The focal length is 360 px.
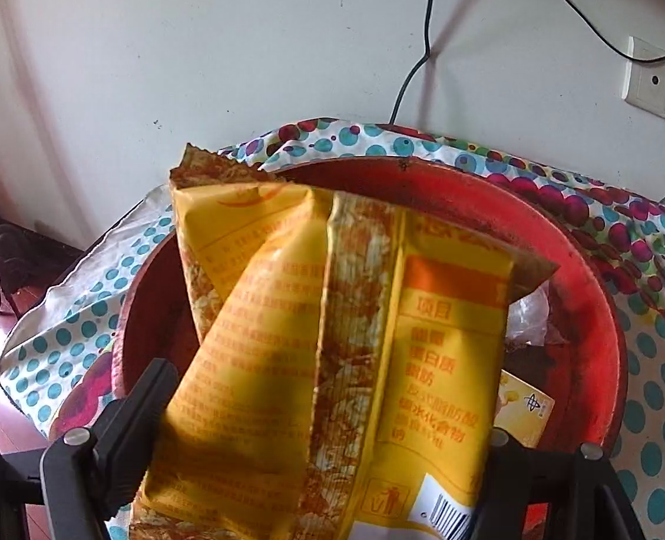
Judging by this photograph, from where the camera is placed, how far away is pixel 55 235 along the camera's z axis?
45.30 inches

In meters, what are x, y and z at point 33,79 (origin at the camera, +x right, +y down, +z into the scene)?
(-0.768, -0.509, 0.607)

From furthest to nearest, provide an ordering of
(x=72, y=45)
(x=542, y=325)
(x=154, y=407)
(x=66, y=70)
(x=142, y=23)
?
(x=66, y=70)
(x=72, y=45)
(x=142, y=23)
(x=542, y=325)
(x=154, y=407)

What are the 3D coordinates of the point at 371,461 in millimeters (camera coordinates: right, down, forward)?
(9, 41, 70)

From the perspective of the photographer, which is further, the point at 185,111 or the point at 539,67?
the point at 185,111

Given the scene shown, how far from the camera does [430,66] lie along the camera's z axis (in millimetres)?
384

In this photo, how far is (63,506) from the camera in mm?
41

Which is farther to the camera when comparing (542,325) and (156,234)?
(156,234)

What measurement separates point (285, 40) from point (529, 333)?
452mm

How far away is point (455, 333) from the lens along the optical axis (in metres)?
0.069

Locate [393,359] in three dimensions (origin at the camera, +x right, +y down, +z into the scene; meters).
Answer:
(0.012, 0.018, 0.070)

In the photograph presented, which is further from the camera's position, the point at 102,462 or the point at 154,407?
the point at 154,407

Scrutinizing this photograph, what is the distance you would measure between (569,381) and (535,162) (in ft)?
1.053

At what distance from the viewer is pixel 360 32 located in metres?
0.381

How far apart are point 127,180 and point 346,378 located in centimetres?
86.1

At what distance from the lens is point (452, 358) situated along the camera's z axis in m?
0.069

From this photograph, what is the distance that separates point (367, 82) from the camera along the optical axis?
16.82 inches

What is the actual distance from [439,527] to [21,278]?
152.2 centimetres

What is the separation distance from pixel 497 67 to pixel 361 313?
0.424m

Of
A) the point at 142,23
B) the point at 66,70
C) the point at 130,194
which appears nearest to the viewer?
the point at 142,23

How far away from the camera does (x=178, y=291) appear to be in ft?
0.825

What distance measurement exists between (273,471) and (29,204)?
64.36 inches

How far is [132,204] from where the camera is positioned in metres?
0.793
